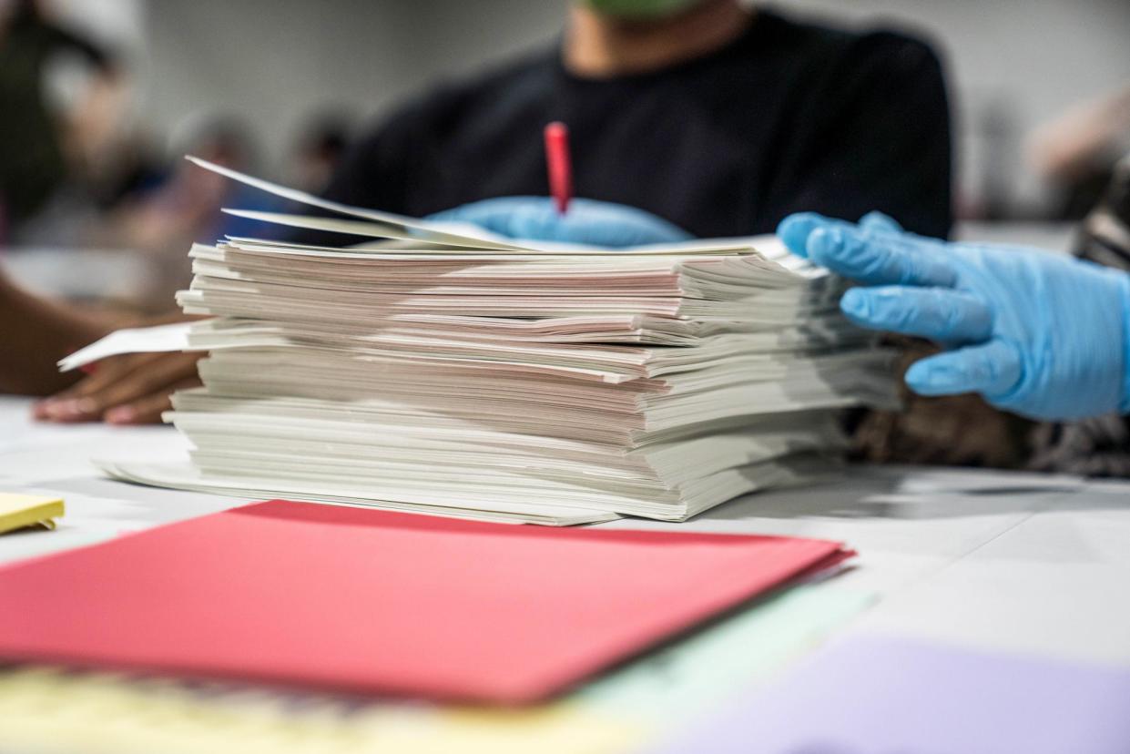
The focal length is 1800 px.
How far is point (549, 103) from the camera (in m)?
1.334
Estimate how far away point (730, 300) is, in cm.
77.4
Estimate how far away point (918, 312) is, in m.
0.827
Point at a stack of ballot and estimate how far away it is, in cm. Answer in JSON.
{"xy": [504, 370], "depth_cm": 76.7}
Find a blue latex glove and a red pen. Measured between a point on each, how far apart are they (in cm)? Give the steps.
Blue latex glove: pixel (568, 224), depth: about 101.0 cm
Red pen: pixel (558, 165), depth: about 93.5 cm
Difference across the image: about 2.5 cm
Depth difference = 101.0 - 93.5 = 7.5 cm
Distance = sqrt(difference across the image^2 + depth difference^2) = sqrt(2.5^2 + 7.5^2) = 7.9 cm
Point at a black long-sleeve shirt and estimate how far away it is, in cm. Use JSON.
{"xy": [688, 132], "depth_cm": 126.0}
